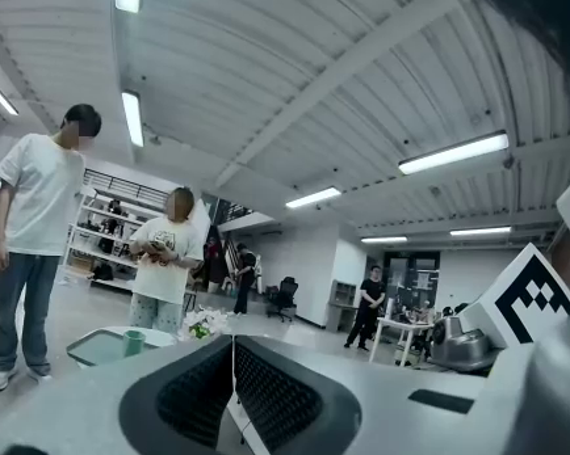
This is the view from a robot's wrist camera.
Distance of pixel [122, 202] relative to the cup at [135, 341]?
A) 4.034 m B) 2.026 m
A
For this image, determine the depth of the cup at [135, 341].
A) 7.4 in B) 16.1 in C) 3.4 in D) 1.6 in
B
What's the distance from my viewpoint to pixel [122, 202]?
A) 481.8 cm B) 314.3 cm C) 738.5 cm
B
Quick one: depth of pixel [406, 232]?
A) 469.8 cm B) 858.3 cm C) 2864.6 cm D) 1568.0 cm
A
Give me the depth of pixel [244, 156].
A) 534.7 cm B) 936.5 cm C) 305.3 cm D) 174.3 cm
C
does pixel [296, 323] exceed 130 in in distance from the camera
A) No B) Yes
B
